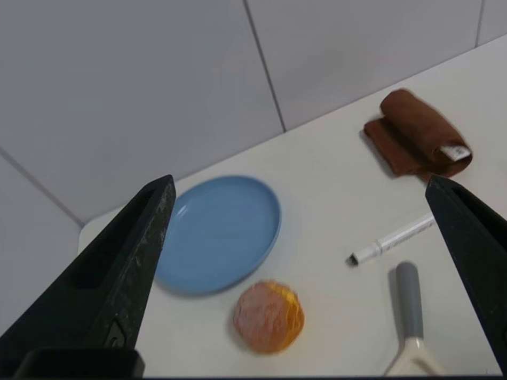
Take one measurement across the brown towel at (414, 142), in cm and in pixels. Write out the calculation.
Real span ≈ 9.6 cm
Edges: (390, 167), (442, 116)
Span in the image = √((442 - 390)² + (167 - 116)²) = 73 px
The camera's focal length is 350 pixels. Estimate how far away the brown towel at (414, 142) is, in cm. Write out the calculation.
Depth = focal length · real span / span in the image = 350 · 9.6 / 73 = 46.0 cm
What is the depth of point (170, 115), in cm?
54.4
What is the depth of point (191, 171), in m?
0.627
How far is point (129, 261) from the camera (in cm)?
8.1
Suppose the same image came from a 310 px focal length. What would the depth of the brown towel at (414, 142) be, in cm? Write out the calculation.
Depth = focal length · real span / span in the image = 310 · 9.6 / 73 = 40.8 cm
